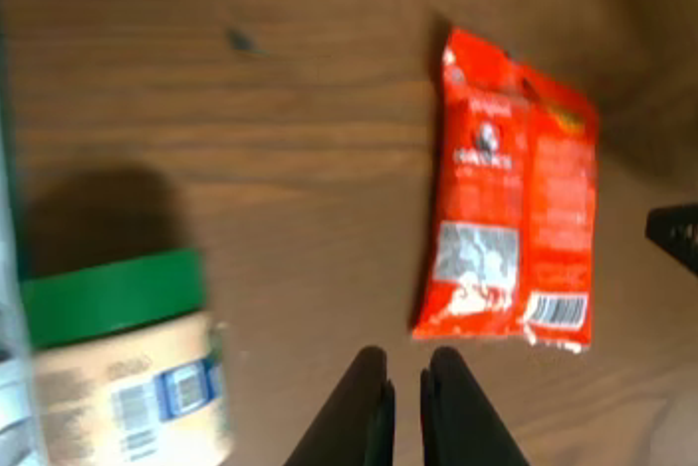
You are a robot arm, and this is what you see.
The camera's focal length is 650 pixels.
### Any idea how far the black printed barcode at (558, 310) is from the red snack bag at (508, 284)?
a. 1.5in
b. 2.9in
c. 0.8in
a

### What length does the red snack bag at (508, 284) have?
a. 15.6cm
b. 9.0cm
a

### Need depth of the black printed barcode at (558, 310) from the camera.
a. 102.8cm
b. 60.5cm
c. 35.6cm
c

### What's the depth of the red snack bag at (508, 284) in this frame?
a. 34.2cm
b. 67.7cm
a

